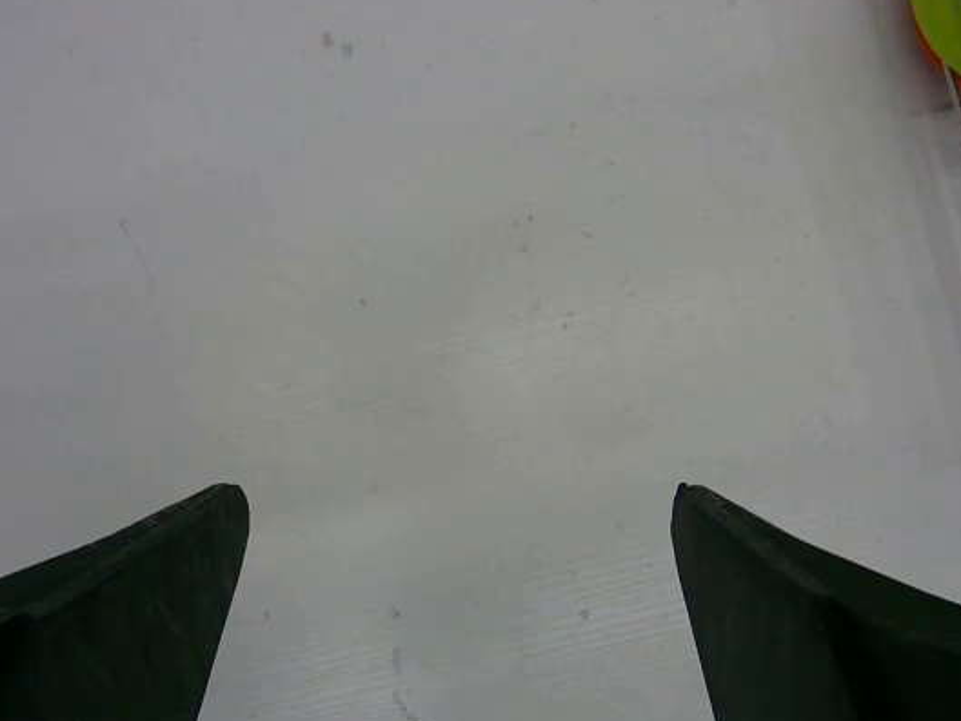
With respect to the gripper tips, the lateral displacement of the lime green plate at 945,44 is 0.24 meters right.
The gripper's remaining advance to be level with the lime green plate at 945,44 is 0.29 meters.
